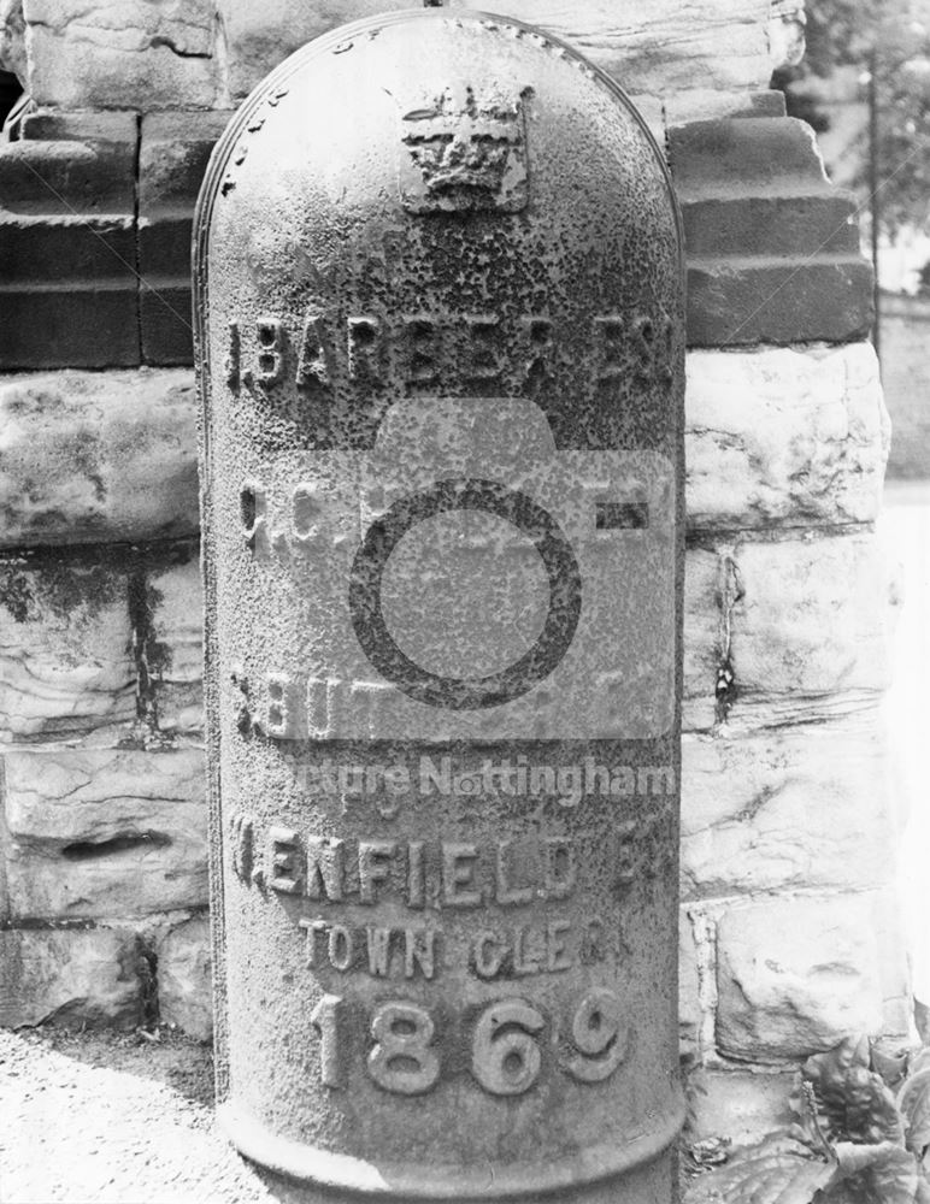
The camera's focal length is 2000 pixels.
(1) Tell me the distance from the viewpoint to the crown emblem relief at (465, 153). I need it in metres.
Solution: 1.56 meters or so.
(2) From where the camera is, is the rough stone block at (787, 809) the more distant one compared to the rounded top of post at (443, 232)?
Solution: Yes
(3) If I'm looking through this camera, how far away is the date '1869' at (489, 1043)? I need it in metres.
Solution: Around 1.63 meters.
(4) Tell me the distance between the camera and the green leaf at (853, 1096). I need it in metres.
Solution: Around 1.84 meters.
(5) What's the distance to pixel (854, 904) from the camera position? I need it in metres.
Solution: 1.91 meters or so.
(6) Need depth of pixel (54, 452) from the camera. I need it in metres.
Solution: Pixel (54, 452) sits about 1.84 meters away.
